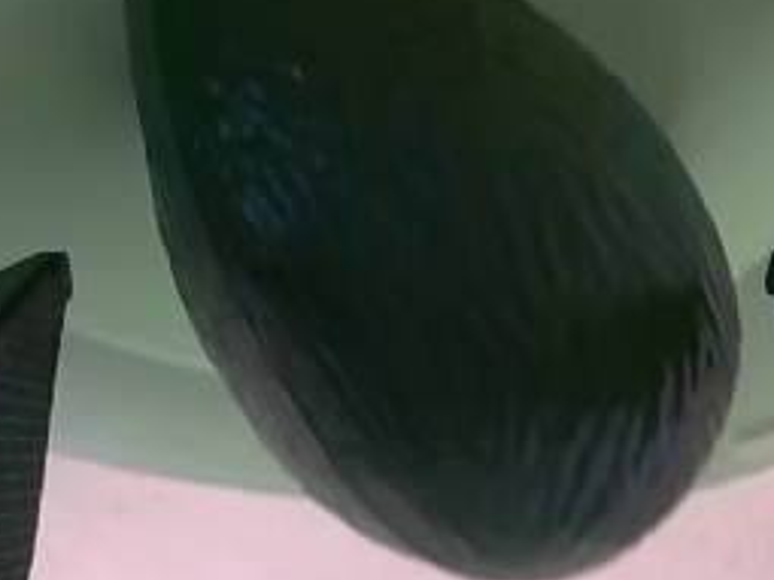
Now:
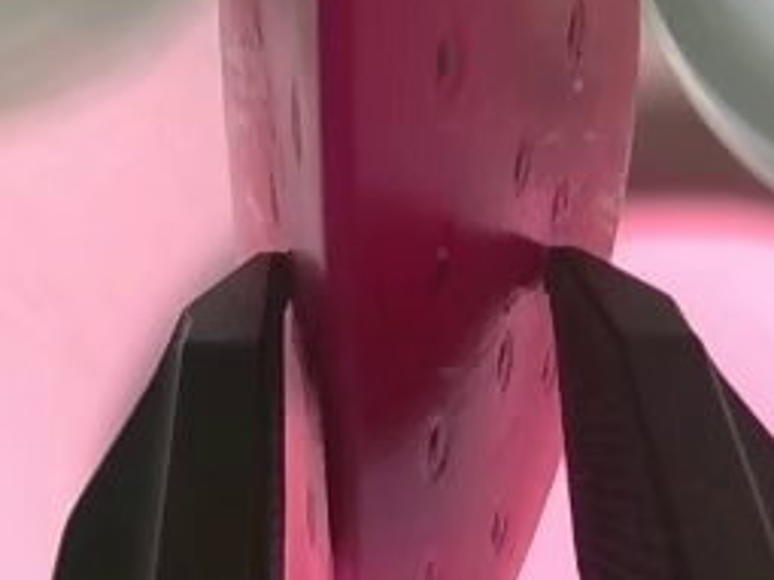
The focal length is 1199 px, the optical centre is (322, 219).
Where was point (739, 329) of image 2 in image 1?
out of view
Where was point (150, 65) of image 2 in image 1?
out of view
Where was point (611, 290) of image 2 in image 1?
on the gripper
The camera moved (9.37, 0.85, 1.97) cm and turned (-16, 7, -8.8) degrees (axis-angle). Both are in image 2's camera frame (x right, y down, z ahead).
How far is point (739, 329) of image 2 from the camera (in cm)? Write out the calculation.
Same point in image 1: out of view, so can't triangulate
Depth ~ 21.9 cm
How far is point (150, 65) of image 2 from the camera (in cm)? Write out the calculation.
Same point in image 1: out of view, so can't triangulate
Depth ~ 17.5 cm
